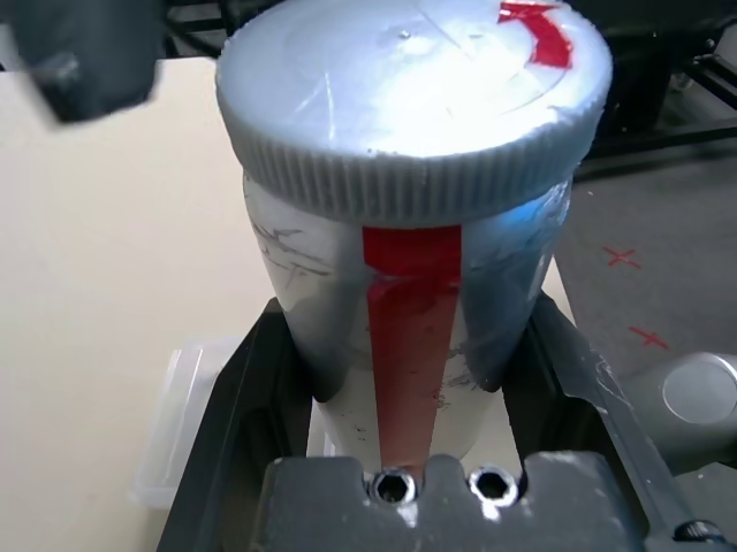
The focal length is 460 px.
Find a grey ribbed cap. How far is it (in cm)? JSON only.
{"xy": [377, 112], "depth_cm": 5.9}
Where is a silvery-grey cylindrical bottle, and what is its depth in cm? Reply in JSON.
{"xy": [410, 137], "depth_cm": 5.6}
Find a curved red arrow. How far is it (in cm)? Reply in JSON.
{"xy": [554, 48], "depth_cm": 6.4}
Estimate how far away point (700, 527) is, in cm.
6.4
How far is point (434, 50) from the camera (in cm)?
6.5
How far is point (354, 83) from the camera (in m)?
0.062
